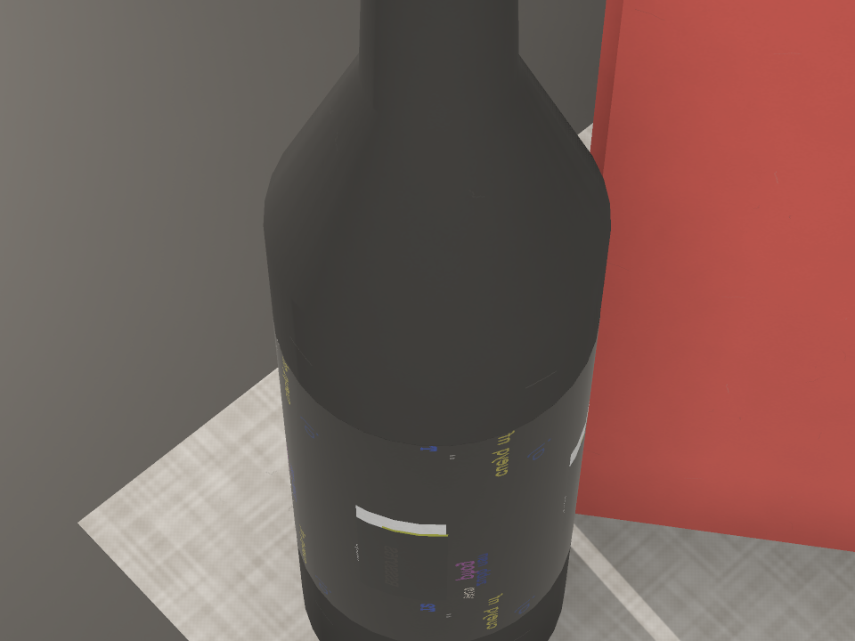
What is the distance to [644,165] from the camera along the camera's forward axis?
0.510 metres

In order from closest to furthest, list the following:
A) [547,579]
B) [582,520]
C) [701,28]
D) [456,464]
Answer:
[701,28] < [456,464] < [547,579] < [582,520]

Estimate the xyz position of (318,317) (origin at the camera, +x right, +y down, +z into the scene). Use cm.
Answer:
(-2.3, -0.1, 47.5)

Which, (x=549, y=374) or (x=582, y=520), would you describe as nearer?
(x=549, y=374)

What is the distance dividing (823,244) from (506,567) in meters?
0.115

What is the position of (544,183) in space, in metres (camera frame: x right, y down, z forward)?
(0.024, -0.028, 0.459)

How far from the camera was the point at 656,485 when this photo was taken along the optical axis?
63.8 centimetres

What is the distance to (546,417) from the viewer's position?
50.9 centimetres

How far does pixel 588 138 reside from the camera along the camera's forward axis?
732 mm

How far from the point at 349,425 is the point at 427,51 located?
0.375 ft

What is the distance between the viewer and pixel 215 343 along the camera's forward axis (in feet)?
2.267

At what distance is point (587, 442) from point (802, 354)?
79 millimetres

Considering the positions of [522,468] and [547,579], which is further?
[547,579]

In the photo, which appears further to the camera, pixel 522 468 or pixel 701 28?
pixel 522 468

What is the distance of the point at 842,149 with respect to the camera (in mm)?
494

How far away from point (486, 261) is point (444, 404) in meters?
0.042

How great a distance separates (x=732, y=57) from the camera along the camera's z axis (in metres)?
0.473

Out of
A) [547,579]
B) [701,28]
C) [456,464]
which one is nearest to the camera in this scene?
[701,28]

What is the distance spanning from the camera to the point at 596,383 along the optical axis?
1.952ft

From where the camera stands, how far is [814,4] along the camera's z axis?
1.492 ft

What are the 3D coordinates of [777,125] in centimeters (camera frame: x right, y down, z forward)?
(7.6, -4.2, 49.0)

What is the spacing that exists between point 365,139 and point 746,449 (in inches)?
8.10

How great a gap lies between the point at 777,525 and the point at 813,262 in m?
0.137
